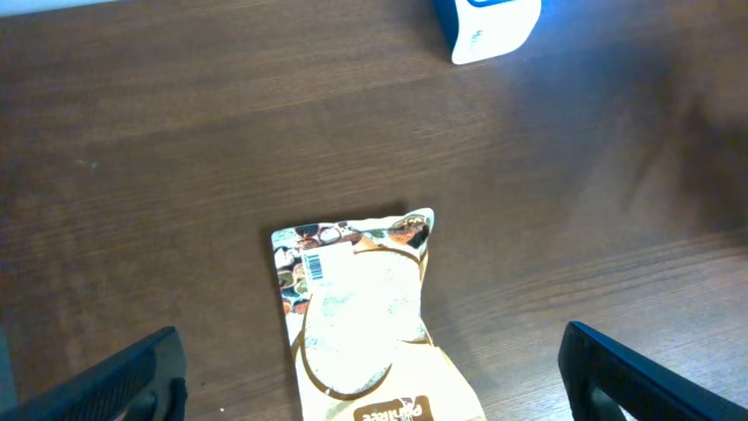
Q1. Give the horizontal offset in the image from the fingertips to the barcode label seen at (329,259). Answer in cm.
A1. The side offset from the fingertips to the barcode label seen at (329,259) works out to 4.4 centimeters left.

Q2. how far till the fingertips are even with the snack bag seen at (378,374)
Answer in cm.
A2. The along-axis distance from the fingertips to the snack bag seen at (378,374) works out to 17.1 centimeters.

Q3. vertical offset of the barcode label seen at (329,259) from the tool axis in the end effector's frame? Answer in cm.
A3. The TCP, moving up or down in the end effector's frame to center on the barcode label seen at (329,259), needs to go 12.6 centimeters down.

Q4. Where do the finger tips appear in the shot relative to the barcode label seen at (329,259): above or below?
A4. In the shot, the finger tips are below the barcode label seen at (329,259).

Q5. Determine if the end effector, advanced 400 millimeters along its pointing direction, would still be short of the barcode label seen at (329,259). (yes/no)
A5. no

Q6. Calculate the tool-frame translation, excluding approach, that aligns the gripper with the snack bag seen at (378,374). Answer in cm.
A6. To center the snack bag seen at (378,374) on the tool axis, the gripper moves 0.3 centimeters right and 21.0 centimeters down.

